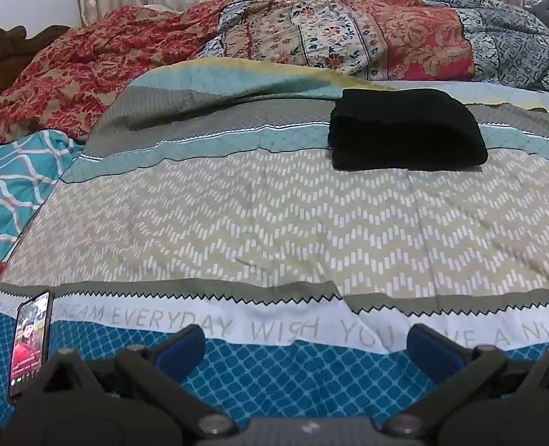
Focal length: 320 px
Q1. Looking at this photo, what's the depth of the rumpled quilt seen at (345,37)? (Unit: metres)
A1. ~0.596 m.

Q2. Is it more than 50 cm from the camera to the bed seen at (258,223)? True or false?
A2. False.

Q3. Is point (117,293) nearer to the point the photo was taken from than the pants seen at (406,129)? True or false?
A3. True.

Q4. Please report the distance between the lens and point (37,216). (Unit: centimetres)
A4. ~52.6 cm.

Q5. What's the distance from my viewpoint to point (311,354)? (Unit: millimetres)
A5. ~240 mm.

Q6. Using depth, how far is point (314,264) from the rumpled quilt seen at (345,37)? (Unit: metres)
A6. ~0.537 m.

